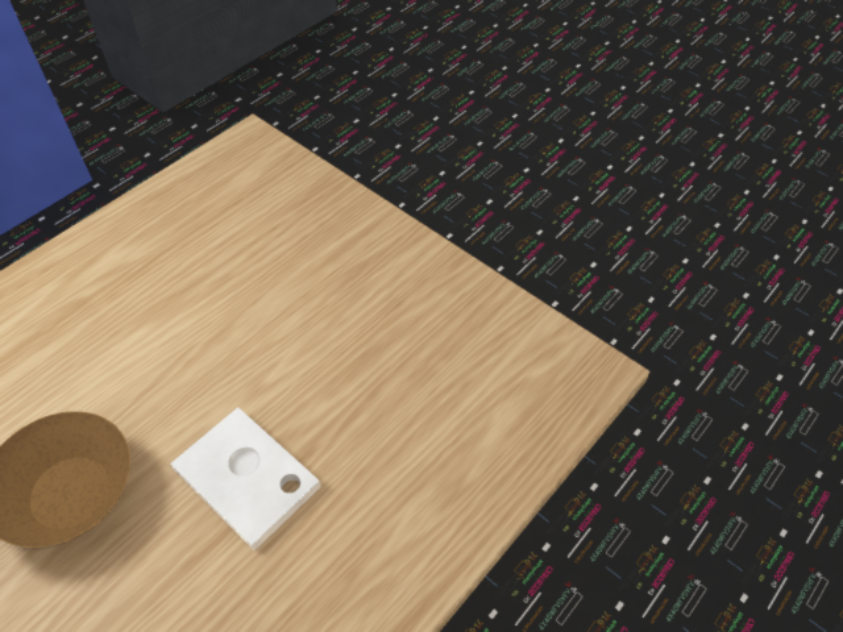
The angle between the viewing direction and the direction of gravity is 37 deg.
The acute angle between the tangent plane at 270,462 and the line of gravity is 90 deg.
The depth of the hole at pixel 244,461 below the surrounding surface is 0.01 m.
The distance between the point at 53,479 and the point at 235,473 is 0.20 m.
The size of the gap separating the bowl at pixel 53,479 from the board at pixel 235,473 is 0.05 m.
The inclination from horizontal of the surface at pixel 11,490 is 47 deg.
